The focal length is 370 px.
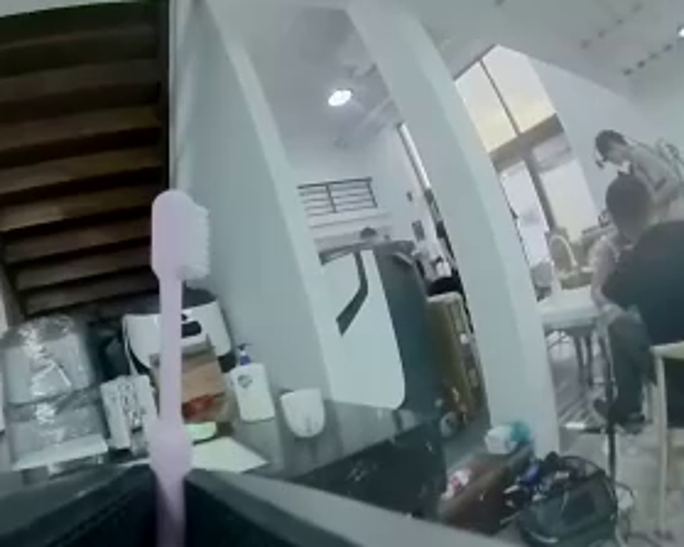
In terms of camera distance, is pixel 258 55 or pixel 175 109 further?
pixel 258 55

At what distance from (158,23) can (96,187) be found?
106.4 cm

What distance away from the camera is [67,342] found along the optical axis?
145.2cm

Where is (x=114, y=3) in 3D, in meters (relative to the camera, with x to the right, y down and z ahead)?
(-0.947, -1.332, 1.313)

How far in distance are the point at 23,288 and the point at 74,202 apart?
2.566 feet

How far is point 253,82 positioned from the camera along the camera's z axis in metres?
1.47

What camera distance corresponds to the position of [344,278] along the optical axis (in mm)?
1771

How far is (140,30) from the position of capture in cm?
146.9

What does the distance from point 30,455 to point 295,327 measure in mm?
1352

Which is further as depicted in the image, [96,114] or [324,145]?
[324,145]

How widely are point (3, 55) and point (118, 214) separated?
50.14 inches

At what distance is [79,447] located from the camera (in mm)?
1126

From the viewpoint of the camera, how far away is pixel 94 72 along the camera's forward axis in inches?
58.30

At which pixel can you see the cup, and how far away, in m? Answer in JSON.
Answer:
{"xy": [302, 413], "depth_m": 0.659}

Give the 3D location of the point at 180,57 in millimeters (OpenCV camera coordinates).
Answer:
(-850, -1303, 1877)

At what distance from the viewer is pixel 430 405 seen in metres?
1.82

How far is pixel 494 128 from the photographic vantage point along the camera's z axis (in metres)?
6.75

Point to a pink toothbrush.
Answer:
[172, 401]

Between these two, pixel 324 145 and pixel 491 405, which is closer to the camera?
pixel 491 405
